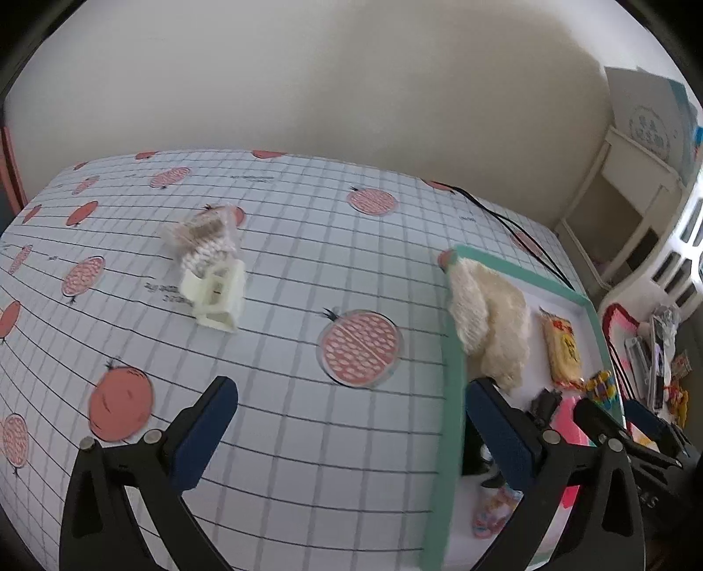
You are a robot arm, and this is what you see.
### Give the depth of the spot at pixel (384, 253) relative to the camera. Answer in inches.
11.0

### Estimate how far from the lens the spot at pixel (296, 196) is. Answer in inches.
12.7

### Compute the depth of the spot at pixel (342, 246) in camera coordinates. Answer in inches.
10.8

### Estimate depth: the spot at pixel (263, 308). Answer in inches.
8.5

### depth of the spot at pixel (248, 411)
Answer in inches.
6.4

